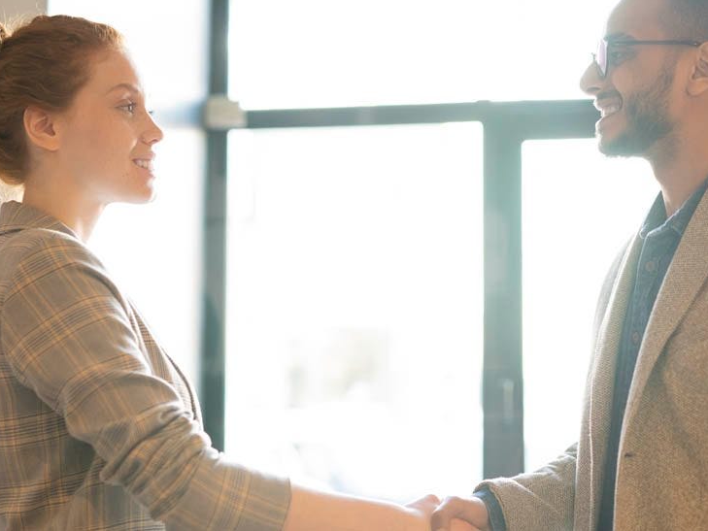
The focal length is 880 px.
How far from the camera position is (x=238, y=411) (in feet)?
10.4

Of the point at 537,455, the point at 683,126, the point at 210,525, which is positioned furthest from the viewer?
the point at 537,455

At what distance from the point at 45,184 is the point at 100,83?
194mm

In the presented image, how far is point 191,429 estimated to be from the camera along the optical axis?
1231 mm

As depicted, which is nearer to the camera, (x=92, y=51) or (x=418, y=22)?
(x=92, y=51)

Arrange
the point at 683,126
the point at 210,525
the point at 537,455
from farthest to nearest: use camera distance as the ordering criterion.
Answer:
the point at 537,455 → the point at 683,126 → the point at 210,525

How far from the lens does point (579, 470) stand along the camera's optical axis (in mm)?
1543

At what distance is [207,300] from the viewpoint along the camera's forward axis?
3191 mm

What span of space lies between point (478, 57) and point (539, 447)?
1.34 metres

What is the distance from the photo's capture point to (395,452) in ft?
9.88

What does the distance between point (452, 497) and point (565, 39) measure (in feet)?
6.15

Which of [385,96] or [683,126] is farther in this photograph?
[385,96]

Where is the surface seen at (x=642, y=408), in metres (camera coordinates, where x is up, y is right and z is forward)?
(-0.22, 0.44, 1.31)

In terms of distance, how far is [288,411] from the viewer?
312cm

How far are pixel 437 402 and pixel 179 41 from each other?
1481 mm

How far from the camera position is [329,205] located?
3.10m

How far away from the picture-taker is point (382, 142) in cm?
306

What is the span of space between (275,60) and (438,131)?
2.17 feet

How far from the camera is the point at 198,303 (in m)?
3.15

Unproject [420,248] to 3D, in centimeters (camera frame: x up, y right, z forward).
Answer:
(6, 23, 301)

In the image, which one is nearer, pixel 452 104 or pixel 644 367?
pixel 644 367

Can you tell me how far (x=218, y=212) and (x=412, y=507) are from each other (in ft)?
5.94

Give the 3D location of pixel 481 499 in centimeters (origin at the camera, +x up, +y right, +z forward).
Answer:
(-45, 25, 168)
